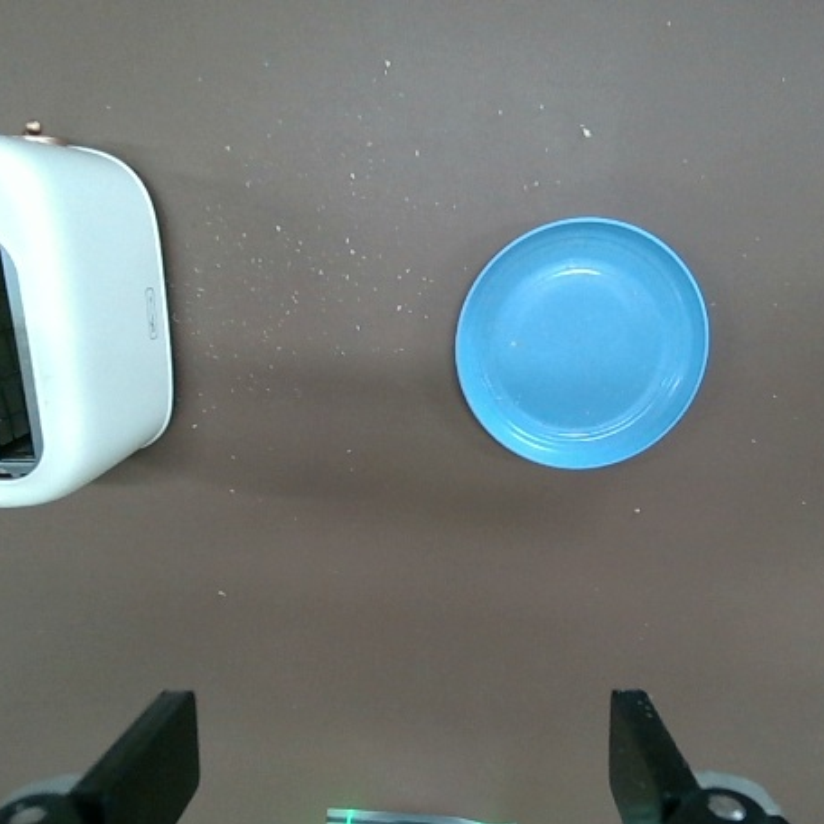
> How far are the gripper fingertips from the toaster located at 33,230? In centimeters, please. Format: JSON
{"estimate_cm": 36}
> What tool-frame translation puts the tip on the blue plate located at 582,333? In centimeters, please. Format: JSON Positive means right and down and forward.
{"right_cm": 12, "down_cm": -11, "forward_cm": 41}
